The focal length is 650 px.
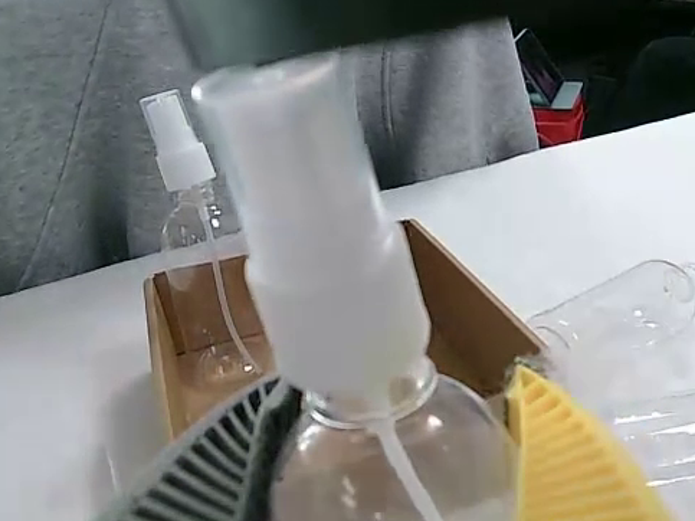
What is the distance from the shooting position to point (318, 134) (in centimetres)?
7.9

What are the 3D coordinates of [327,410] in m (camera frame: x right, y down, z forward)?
(-0.003, 0.024, 0.103)

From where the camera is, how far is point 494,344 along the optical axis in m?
0.337

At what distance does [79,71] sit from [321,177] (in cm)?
41.5

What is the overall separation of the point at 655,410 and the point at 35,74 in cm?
42.2

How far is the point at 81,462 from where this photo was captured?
34.1 centimetres

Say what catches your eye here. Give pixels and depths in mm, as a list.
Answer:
- cardboard box (468, 300): 353 mm

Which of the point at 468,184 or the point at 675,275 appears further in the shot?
the point at 468,184

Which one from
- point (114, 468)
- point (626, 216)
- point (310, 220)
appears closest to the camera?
point (310, 220)

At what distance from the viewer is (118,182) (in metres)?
0.488

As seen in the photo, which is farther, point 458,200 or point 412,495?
point 458,200

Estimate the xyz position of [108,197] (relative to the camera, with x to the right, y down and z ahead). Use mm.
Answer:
(-178, -47, 491)

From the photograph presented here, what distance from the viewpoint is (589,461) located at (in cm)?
10.0

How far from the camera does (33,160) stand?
46.5 centimetres

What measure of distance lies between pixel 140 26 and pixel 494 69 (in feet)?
0.941

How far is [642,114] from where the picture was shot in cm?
153.9

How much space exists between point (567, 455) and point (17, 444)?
1.122 feet

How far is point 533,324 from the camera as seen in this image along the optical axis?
378 mm
